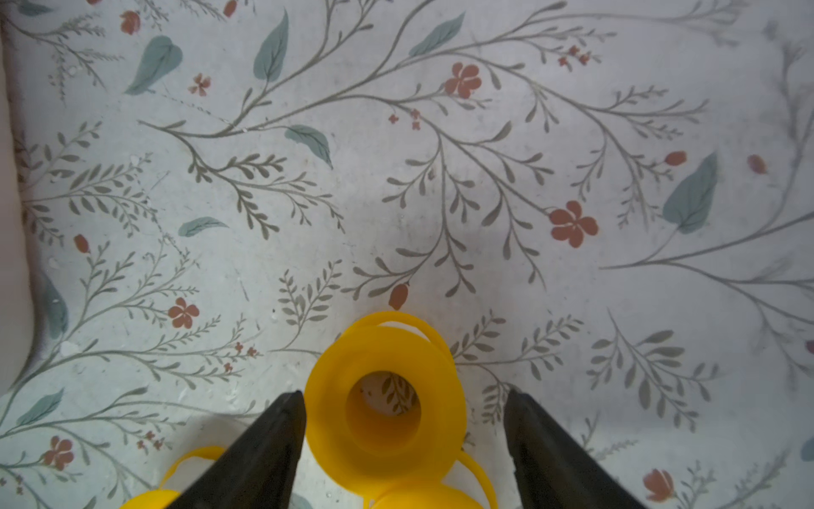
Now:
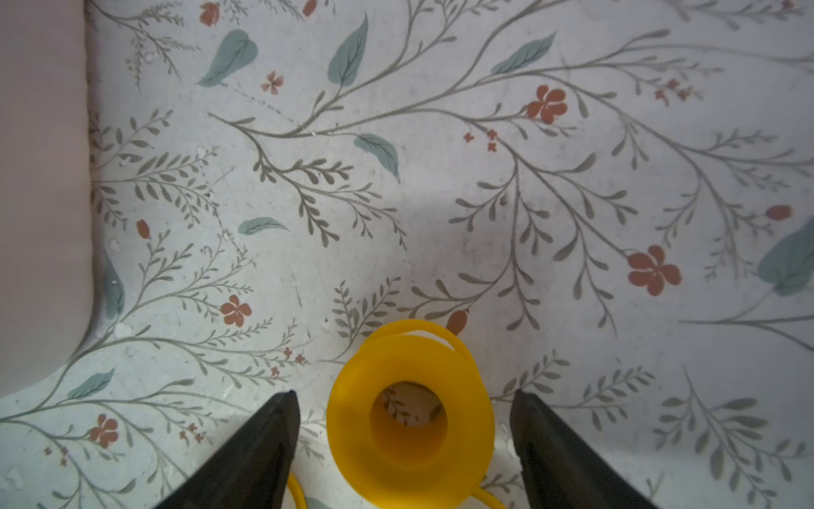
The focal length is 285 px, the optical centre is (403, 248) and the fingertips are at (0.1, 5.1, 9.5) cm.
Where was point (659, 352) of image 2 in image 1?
[585, 299]
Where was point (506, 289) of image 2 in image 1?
[441, 258]
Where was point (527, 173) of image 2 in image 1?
[450, 147]
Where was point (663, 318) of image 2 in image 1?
[585, 267]
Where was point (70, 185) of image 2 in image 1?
out of view
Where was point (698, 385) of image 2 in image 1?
[621, 325]
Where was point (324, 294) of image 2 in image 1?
[270, 285]
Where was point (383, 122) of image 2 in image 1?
[311, 112]
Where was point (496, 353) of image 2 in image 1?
[438, 320]
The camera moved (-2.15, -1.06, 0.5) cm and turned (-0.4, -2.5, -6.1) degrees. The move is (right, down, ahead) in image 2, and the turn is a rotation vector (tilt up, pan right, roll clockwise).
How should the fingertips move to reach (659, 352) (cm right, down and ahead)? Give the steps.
Match in image 1: (585, 299)
Lens distortion: small
Corrected for the turn = (585, 299) rotated by (0.4, 2.5, 6.1) degrees = (596, 319)
Parallax in x = 596 - 659 = -63 px
Pixels from centre = 596 - 403 = 193 px
Depth = (focal length * move right - pixels from centre * move ahead) / parallax = (285 * (-2.15) - 193 * 0.5) / (-63) = (-612.75 - 96.5) / (-63) = -709.25 / (-63) = 11.3 cm
Right of the camera ~ 10.2 cm
Down from the camera ~ 3.9 cm
From the fingertips = (right, down, depth) - fingertips = (10.2, 3.9, 11.3) - (0.1, 5.1, 9.5) = (10.1, -1.2, 1.8) cm
Between the fingers? no
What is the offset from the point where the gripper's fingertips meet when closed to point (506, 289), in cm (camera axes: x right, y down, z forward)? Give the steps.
Match in image 1: (441, 258)
Lens distortion: small
Corrected for the turn = (441, 258) rotated by (0.4, 2.5, 6.1) degrees = (453, 261)
Parallax in x = 453 - 506 = -53 px
Pixels from centre = 453 - 403 = 50 px
Depth = (focal length * move right - pixels from centre * move ahead) / parallax = (285 * (-2.15) - 50 * 0.5) / (-53) = (-612.75 - 25) / (-53) = -637.75 / (-53) = 12.0 cm
Right of the camera = (x - centre x) * depth / focal length = (506 - 403) * 12.0 / 285 = 4.3 cm
Down from the camera = (y - centre y) * depth / focal length = (289 - 248) * 12.0 / 285 = 1.7 cm
From the fingertips = (right, down, depth) - fingertips = (4.3, 1.7, 12.0) - (0.1, 5.1, 9.5) = (4.2, -3.4, 2.5) cm
Between the fingers? no
